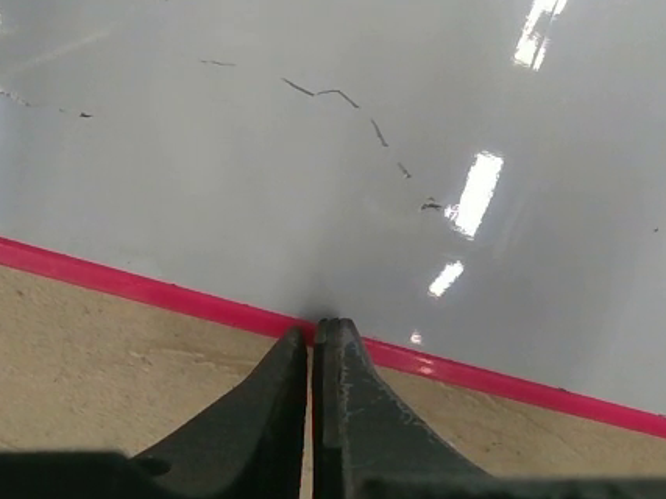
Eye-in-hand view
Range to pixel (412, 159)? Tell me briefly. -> Looking through the camera, pixel (412, 159) is about 0.141 m away.
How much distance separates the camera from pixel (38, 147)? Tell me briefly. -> Along the camera's viewing axis, pixel (38, 147) is 0.134 m out.
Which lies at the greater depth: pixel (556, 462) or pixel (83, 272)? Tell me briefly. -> Of the two, pixel (556, 462) and pixel (83, 272), the farther is pixel (556, 462).
